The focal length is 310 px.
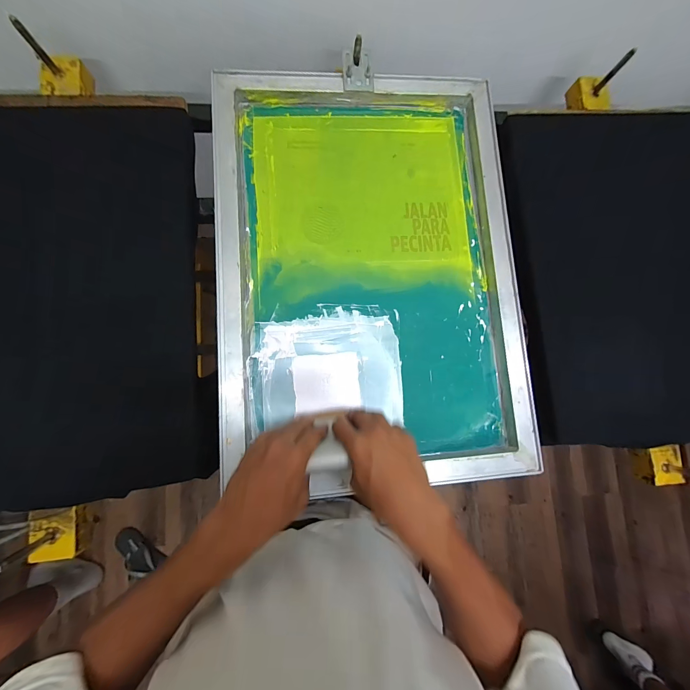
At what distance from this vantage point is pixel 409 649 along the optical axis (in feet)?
0.691

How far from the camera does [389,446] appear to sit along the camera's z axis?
1.033ft

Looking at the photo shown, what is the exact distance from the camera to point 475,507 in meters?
1.321

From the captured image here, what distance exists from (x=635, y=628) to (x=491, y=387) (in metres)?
1.740

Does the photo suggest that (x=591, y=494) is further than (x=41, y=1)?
Yes

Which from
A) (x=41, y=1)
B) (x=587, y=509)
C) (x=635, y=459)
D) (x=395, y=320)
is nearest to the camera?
(x=395, y=320)

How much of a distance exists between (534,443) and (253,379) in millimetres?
437

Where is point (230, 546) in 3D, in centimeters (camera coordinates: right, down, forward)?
(-9.8, 17.3, 26.3)

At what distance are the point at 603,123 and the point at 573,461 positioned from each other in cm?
136.9

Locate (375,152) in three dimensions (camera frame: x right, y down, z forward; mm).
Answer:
(53, -331, 527)

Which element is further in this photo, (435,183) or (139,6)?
(139,6)

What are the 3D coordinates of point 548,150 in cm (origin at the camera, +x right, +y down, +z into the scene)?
(36.4, -34.8, 54.8)

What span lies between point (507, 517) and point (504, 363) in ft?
3.926

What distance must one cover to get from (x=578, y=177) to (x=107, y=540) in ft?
5.742

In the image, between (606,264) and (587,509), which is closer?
(606,264)

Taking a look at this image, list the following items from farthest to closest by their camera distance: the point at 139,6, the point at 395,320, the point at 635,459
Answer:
the point at 139,6 → the point at 635,459 → the point at 395,320

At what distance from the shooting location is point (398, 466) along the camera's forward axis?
0.304 metres

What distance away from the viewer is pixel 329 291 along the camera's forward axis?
0.489 meters

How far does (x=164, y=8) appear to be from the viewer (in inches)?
27.67

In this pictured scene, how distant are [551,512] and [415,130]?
1558 mm

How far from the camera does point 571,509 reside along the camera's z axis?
133.3 cm

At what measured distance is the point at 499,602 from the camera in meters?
0.285

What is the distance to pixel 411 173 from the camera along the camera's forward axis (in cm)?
53.4
